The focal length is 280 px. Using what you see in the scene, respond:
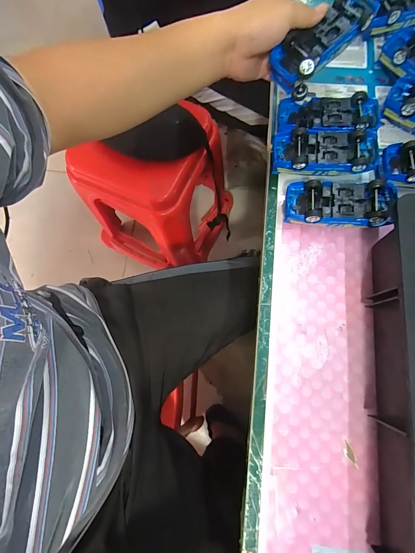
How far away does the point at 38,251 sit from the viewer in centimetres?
109.0

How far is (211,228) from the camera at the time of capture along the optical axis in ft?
3.21

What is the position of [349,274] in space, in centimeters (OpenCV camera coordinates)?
(18.8, -0.3, 36.6)

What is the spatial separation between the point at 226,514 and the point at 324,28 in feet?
2.25

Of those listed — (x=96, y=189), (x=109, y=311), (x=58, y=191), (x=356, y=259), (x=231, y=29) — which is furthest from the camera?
(x=58, y=191)

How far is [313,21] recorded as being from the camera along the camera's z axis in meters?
0.34

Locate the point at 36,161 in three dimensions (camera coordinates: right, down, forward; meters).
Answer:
(-0.182, -0.123, 0.295)

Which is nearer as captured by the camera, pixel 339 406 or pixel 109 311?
pixel 339 406

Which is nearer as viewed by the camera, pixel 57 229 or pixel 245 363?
pixel 245 363

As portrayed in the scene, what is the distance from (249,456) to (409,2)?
70.7cm

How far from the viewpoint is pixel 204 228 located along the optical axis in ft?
3.23

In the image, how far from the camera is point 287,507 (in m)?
0.30

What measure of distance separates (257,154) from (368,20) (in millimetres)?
837

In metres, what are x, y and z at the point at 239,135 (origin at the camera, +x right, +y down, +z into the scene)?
(0.131, -0.582, 1.139)

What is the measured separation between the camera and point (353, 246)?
0.37m

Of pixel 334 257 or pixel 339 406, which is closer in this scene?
pixel 339 406

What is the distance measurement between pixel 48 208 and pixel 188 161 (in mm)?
726

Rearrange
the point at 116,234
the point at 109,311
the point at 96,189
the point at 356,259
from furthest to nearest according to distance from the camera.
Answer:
the point at 116,234 > the point at 96,189 > the point at 109,311 > the point at 356,259

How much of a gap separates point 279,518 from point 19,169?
46.0 centimetres

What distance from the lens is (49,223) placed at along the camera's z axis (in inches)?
43.09

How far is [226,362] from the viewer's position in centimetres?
101.1

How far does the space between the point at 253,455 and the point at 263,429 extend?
3.0 centimetres

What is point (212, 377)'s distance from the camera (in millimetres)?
1019
